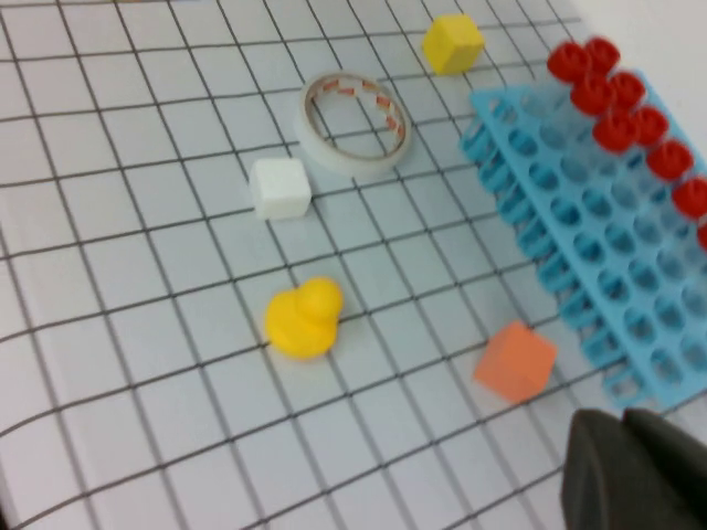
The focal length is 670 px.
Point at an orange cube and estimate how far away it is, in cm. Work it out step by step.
Location: (515, 360)
Opposite edges: (496, 395), (537, 333)
Apparent size = sqrt((537 - 496)**2 + (395 - 333)**2) = 74 px
True size ~ 5.0 cm
Depth = focal length * true size / apparent size = 670 * 5.0 / 74 = 45.3 cm
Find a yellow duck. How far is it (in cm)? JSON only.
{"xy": [302, 320], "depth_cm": 40.9}
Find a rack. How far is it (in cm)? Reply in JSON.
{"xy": [618, 266], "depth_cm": 48.1}
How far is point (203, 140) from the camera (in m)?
0.49
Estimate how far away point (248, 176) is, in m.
0.48
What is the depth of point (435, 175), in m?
0.54
